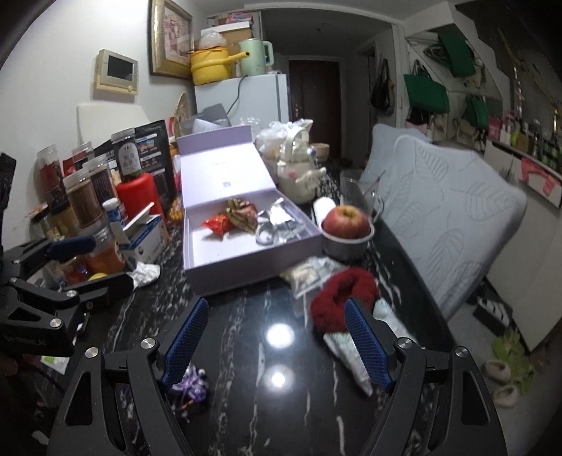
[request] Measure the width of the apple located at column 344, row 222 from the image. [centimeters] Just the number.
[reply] 7.6
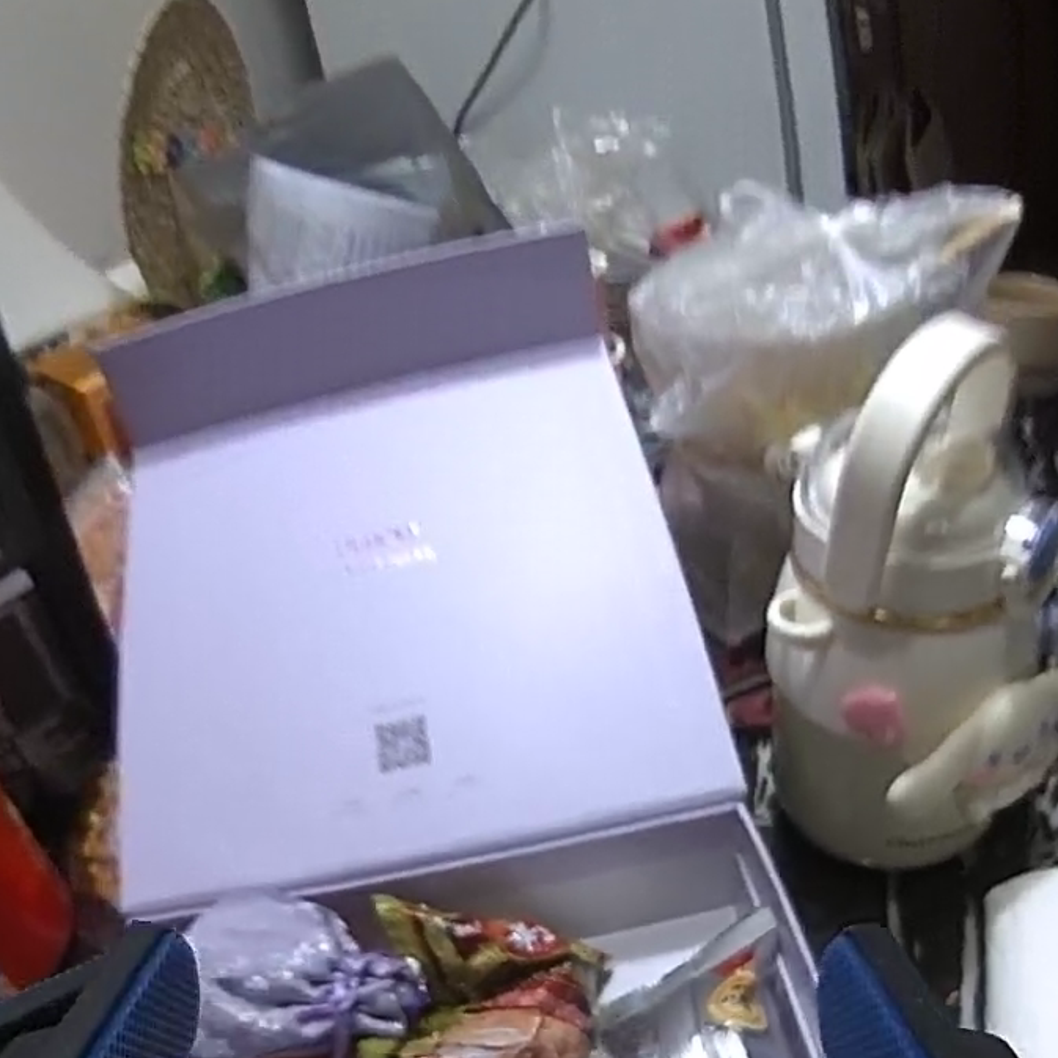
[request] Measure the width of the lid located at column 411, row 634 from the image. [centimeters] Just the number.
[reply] 22.1
